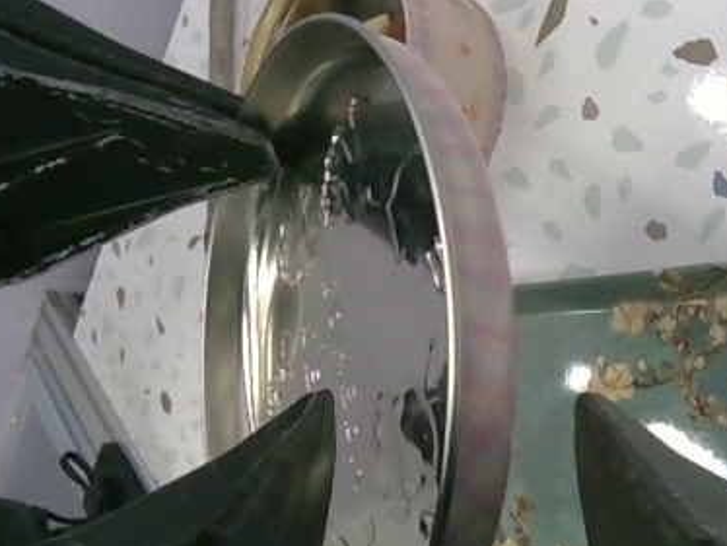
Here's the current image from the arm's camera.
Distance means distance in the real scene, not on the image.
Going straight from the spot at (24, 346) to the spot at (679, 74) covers 68.0 cm.
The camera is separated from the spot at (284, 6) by 42.0 cm.
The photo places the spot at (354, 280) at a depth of 16.3 cm.
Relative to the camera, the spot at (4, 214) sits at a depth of 19.8 cm.
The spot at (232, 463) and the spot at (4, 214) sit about 12.1 cm from each other.
